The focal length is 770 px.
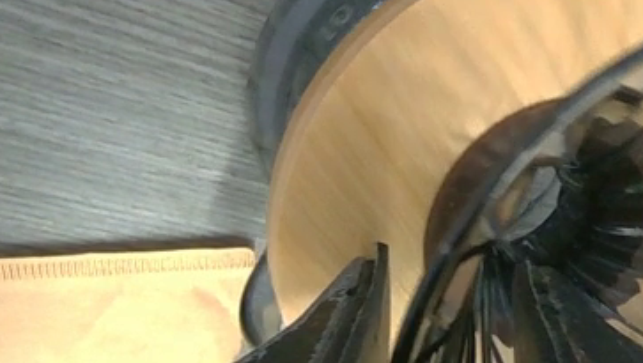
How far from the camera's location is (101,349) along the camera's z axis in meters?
0.260

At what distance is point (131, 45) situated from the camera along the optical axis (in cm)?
23.4

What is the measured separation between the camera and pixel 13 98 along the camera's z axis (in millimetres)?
233

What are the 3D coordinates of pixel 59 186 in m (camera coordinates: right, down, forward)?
(-0.076, 0.002, 0.245)

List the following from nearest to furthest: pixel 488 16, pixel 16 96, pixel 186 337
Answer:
pixel 488 16 → pixel 16 96 → pixel 186 337

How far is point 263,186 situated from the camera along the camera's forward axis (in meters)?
0.258

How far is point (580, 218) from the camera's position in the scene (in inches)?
6.47

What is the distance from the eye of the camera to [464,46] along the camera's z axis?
0.140 metres

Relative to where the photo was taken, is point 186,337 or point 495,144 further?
point 186,337

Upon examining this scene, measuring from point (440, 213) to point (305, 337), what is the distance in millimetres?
55

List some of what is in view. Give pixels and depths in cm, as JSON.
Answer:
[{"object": "round wooden collar", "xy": [429, 87], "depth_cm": 14.2}]

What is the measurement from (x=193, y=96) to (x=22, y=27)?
0.158 feet

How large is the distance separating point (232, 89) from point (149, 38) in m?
0.028

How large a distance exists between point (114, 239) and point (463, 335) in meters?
0.154

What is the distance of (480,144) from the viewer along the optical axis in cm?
14.5

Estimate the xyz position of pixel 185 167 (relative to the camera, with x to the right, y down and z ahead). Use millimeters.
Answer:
(-41, -4, 251)

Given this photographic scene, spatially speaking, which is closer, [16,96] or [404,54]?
[404,54]

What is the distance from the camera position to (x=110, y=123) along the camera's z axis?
0.241 metres
